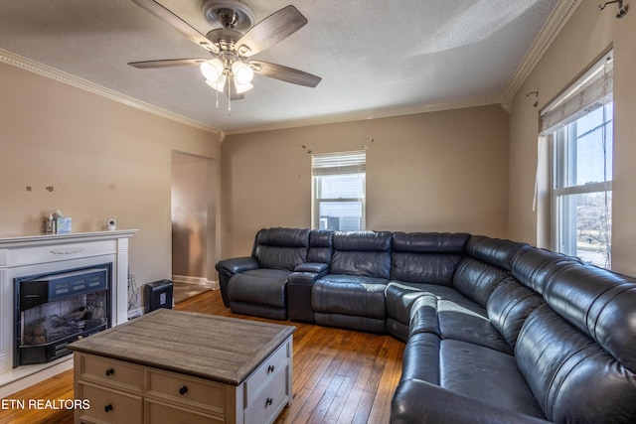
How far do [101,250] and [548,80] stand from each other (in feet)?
13.8

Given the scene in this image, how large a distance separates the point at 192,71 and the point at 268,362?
8.35ft

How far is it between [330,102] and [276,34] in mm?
1938

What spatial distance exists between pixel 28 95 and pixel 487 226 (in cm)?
485

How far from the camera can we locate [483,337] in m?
1.80

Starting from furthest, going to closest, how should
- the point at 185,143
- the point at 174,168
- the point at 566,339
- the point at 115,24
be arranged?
the point at 174,168 > the point at 185,143 > the point at 115,24 > the point at 566,339

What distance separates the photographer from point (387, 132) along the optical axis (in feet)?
12.5

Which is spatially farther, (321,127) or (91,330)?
(321,127)

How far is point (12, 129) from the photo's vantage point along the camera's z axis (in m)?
2.34

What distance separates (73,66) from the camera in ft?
8.13

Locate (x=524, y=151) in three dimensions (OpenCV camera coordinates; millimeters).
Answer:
(2035, -598, 2756)

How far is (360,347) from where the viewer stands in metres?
2.62

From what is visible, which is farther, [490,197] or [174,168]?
[174,168]

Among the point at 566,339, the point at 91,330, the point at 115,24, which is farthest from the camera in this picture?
the point at 91,330

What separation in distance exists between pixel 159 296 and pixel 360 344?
250 centimetres

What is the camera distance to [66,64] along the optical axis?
2441 millimetres

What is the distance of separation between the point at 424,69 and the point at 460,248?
1.91 meters

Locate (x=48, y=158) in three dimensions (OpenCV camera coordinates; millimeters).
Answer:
(-2477, -493, 2564)

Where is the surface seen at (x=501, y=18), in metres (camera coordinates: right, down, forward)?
(1.24, -1.31, 1.89)

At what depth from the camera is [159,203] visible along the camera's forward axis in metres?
3.67

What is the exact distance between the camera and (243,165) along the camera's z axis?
15.1ft

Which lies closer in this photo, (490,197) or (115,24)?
(115,24)

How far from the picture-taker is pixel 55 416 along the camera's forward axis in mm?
1743
